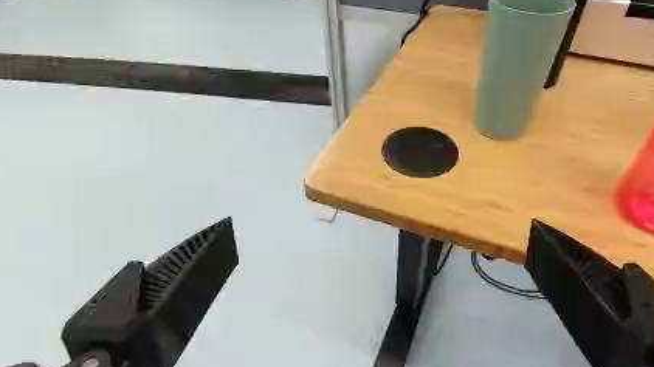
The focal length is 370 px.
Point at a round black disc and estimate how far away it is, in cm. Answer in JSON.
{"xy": [419, 152], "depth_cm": 45.0}
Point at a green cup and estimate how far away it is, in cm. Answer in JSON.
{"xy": [529, 16], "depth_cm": 35.9}
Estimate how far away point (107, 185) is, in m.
1.346
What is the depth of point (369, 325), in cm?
95.1
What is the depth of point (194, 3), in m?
2.743
